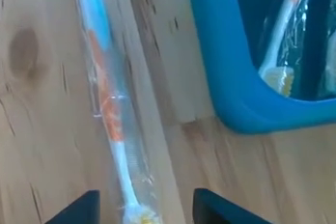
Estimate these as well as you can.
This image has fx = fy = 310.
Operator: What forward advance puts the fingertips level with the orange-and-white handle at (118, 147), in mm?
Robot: About 50 mm
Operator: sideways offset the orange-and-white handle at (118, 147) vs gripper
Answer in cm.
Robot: 1.3 cm left
